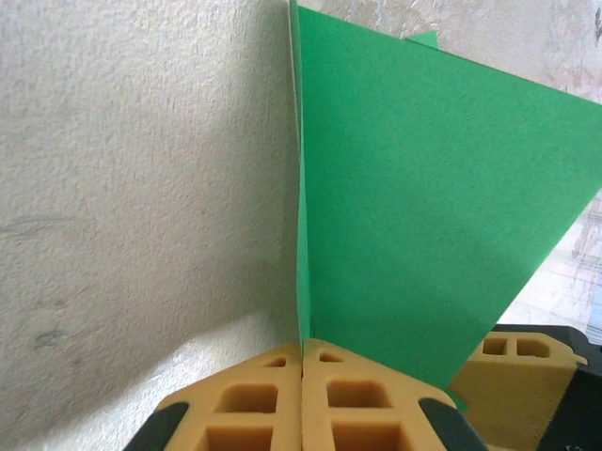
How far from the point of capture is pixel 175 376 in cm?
9.7

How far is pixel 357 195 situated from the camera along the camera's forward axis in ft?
0.339

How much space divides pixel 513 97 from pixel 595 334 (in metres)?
0.701

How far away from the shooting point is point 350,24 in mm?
94

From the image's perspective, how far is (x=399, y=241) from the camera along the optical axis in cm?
10.4

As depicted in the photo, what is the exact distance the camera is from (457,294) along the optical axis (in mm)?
105

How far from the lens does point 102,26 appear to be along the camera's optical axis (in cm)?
7.0

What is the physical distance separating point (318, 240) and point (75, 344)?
2.59 inches

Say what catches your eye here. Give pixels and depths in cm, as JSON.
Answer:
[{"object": "green paper", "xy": [423, 188], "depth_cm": 9.9}]

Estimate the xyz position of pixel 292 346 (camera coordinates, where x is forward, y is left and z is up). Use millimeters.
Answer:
(87, 1, -29)

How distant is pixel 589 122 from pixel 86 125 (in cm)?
11.2

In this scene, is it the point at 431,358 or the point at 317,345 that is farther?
the point at 431,358

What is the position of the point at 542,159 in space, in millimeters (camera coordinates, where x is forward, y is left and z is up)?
(91, -61, 16)

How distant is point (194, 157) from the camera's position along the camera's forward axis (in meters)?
0.088

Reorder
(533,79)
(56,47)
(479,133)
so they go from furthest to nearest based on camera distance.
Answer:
(533,79) → (479,133) → (56,47)

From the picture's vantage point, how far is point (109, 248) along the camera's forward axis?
0.261 ft

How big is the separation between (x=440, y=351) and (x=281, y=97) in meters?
0.089

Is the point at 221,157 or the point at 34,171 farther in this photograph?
the point at 221,157
